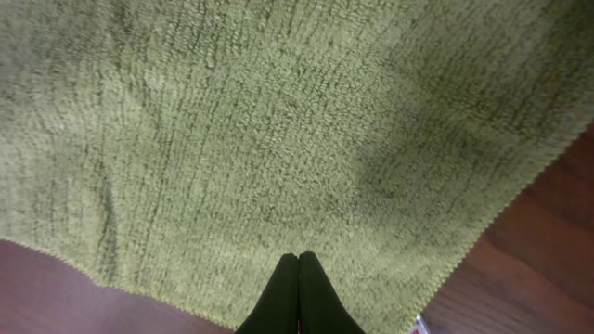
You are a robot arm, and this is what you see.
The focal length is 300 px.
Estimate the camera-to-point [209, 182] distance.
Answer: 137 mm
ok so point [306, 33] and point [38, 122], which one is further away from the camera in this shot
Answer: point [38, 122]
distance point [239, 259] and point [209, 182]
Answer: 43 mm
